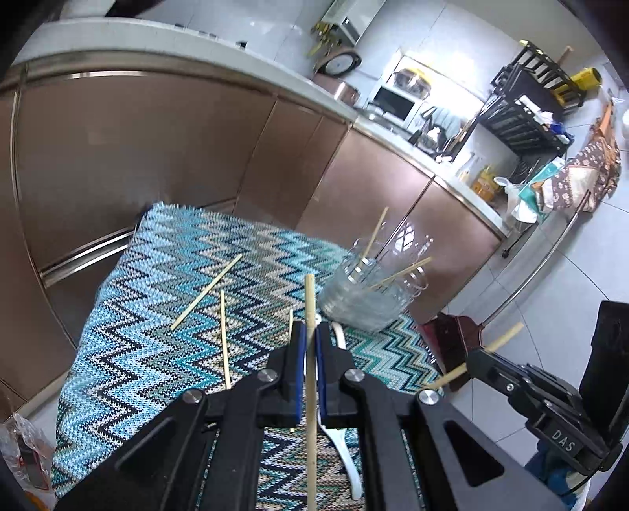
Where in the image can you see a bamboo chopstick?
(311,354)

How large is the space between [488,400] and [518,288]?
1.398ft

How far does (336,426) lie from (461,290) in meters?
1.24

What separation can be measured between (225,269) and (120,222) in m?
0.24

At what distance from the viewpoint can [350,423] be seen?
0.07 meters

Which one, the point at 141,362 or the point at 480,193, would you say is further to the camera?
the point at 480,193

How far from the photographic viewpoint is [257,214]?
854mm

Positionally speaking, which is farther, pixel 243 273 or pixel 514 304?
pixel 514 304

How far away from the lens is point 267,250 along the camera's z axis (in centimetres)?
47.1

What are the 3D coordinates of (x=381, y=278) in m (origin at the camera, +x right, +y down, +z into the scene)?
(0.111, 0.021, 0.373)

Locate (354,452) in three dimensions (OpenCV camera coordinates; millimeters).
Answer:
(55, 242, 238)

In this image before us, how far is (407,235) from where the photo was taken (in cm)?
108.2

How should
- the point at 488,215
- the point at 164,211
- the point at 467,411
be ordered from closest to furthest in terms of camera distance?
1. the point at 164,211
2. the point at 467,411
3. the point at 488,215

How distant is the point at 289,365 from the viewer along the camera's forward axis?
88 millimetres

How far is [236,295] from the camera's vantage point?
0.36 m

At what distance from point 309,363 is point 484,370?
120 millimetres

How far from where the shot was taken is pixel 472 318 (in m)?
0.87

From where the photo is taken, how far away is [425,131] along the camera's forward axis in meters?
1.17
